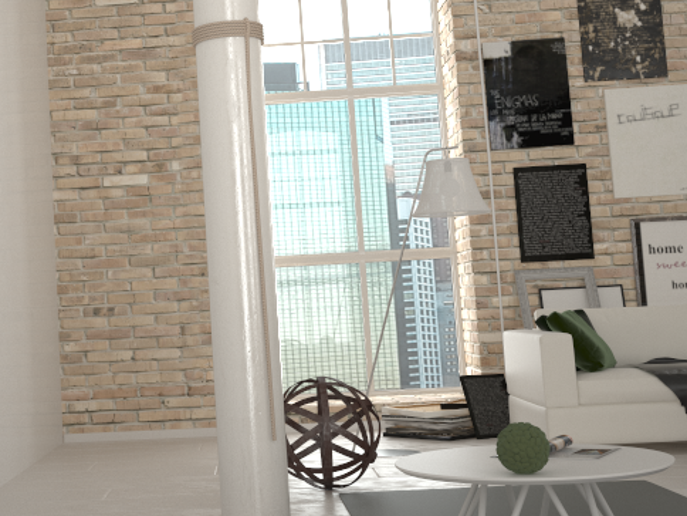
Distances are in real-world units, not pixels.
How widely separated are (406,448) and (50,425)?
2416 millimetres

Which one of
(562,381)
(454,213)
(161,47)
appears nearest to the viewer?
(562,381)

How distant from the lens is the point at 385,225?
994cm

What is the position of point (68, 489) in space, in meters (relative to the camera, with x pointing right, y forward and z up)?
(-1.44, 6.61, -1.21)

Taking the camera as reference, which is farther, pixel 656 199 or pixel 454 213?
pixel 656 199

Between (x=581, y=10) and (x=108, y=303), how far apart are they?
4019 millimetres

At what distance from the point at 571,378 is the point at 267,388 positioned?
312 cm

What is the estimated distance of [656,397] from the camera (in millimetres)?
7176

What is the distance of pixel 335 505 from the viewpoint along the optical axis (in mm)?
5850

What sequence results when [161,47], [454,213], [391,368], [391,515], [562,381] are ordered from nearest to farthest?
[391,515] → [562,381] → [454,213] → [161,47] → [391,368]

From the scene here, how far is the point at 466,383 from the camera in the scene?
844cm

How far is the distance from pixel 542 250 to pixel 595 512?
5058mm

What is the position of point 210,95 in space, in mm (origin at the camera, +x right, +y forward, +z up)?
(-466, 4435, 571)

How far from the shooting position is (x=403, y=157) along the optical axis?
9967mm

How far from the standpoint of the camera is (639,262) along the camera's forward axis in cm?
934

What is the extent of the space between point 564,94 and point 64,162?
3641 mm

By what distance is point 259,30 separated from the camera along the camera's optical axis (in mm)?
4491

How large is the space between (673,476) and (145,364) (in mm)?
3993

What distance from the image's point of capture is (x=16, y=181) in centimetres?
765

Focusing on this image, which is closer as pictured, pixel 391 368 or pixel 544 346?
pixel 544 346

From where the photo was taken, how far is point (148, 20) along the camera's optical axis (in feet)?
30.1

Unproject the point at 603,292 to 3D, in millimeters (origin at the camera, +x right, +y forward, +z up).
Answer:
(1797, 9294, -223)
